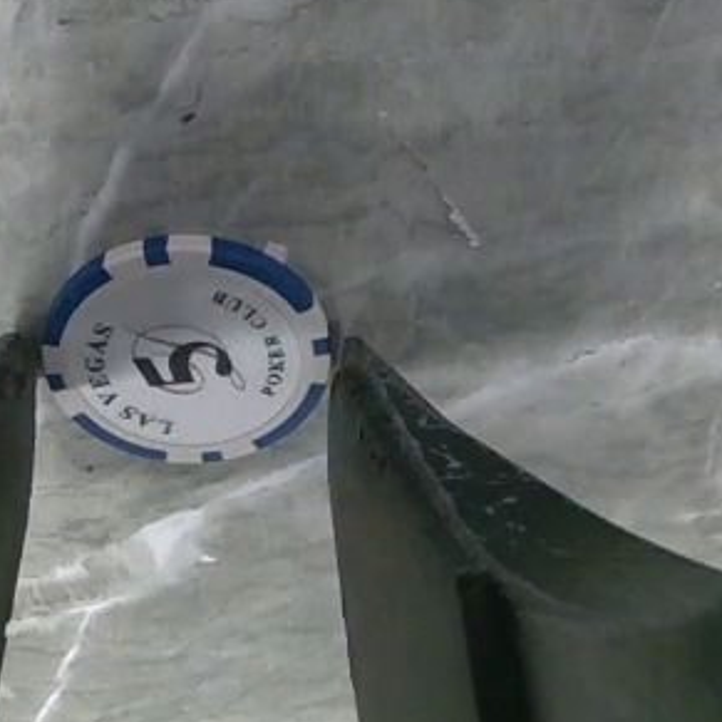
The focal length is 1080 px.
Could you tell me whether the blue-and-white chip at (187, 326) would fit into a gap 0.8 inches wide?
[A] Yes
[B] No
B
